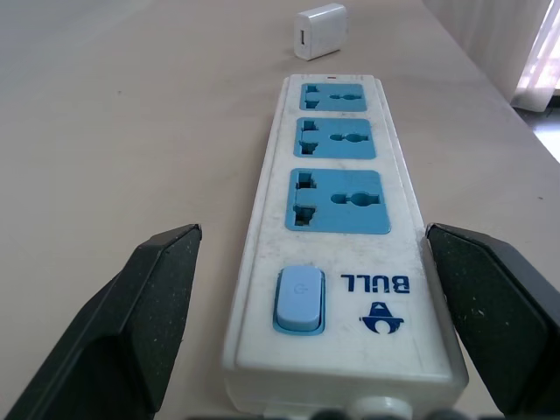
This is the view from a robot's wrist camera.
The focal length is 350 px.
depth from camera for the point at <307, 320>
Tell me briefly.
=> Looks like 79 mm.
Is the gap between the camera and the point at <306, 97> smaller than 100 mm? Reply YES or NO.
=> NO.
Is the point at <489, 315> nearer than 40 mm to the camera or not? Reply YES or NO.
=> NO.
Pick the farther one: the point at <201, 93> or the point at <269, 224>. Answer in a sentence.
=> The point at <201, 93> is more distant.
